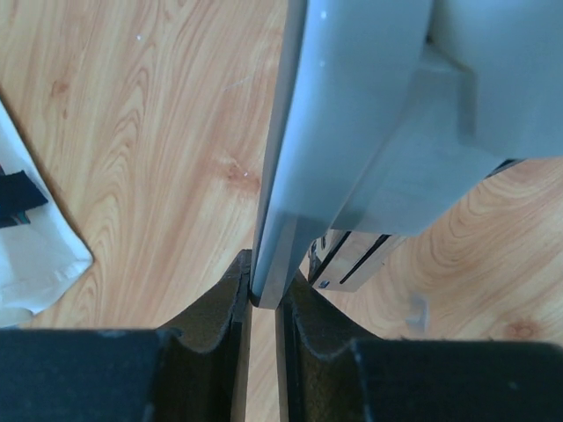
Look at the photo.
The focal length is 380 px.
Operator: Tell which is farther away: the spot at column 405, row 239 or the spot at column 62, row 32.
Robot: the spot at column 62, row 32
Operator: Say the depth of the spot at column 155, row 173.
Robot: 0.270 m
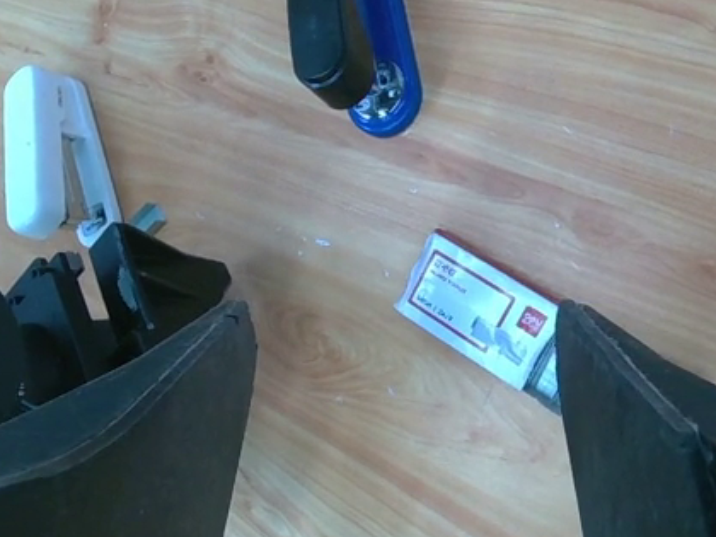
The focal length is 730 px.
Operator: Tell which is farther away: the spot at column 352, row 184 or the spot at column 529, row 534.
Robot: the spot at column 352, row 184
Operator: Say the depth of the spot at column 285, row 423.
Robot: 0.366 m
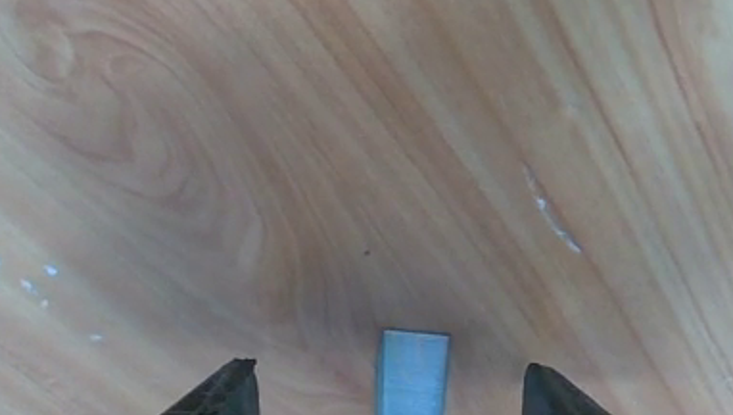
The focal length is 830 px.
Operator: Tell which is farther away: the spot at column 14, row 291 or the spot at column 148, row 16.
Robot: the spot at column 14, row 291
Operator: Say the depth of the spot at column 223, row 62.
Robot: 0.118 m
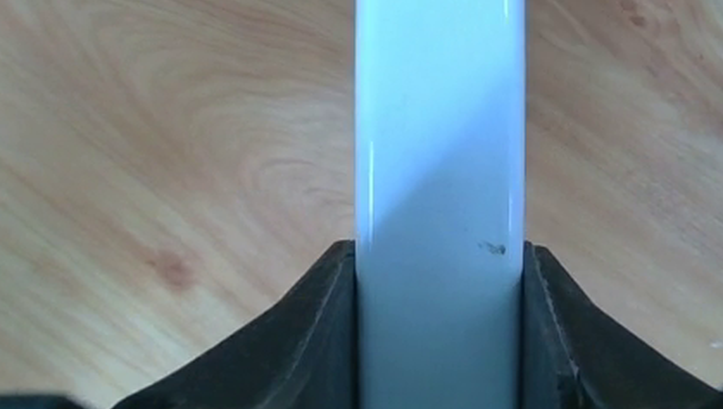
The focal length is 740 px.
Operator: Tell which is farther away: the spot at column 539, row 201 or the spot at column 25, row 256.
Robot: the spot at column 25, row 256
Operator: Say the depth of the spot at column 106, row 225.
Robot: 0.258 m
